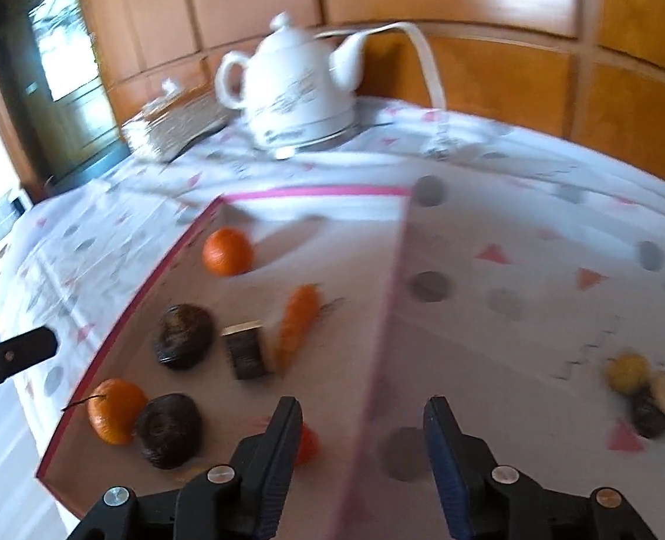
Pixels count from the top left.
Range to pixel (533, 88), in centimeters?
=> approximately 35.5 cm
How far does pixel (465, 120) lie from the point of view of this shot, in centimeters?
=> approximately 42.0 cm
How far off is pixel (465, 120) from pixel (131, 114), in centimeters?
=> approximately 125.6 cm
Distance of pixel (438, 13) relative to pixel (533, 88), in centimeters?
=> approximately 15.5 cm
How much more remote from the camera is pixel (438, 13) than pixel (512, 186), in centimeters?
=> approximately 7.4 cm
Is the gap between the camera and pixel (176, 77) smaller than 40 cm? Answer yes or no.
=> no
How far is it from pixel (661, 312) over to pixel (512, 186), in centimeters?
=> approximately 17.3 cm
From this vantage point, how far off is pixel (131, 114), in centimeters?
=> approximately 114.1 cm
